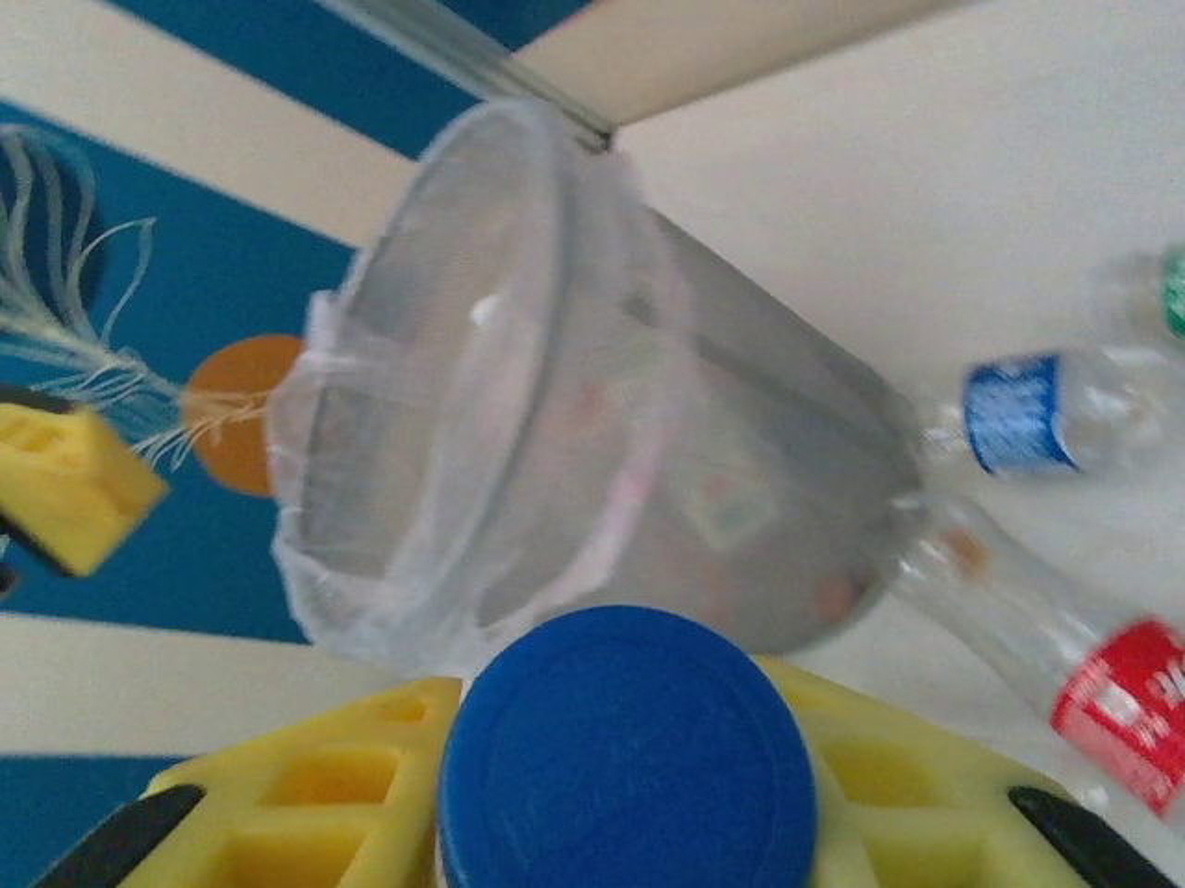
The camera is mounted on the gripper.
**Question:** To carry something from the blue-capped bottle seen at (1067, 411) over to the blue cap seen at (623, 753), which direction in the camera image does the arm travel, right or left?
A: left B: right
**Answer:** A

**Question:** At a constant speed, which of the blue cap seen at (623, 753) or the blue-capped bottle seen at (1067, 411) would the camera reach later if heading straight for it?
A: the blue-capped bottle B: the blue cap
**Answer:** A

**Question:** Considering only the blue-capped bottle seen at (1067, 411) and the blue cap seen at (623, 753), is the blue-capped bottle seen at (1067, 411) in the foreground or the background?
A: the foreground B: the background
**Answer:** B

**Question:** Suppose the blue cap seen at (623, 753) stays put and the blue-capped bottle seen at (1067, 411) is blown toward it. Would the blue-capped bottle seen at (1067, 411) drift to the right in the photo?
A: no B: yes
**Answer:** A

